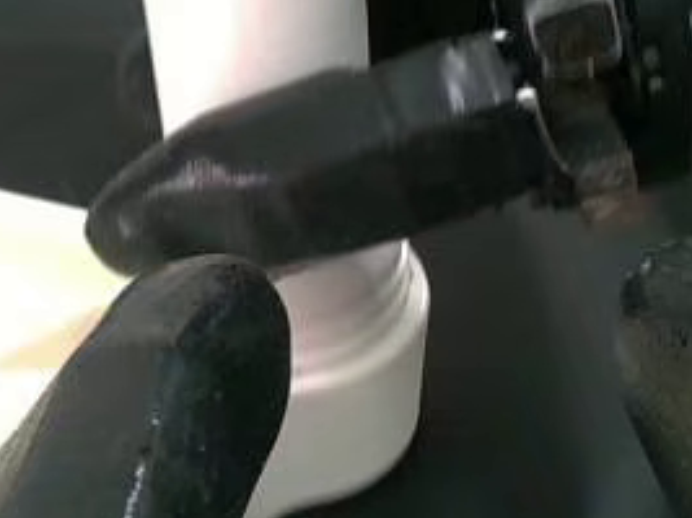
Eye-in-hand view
| measured depth of point (615,102) | 145mm. |
| measured depth of point (631,301) | 97mm. |
| measured depth of point (631,143) | 150mm. |
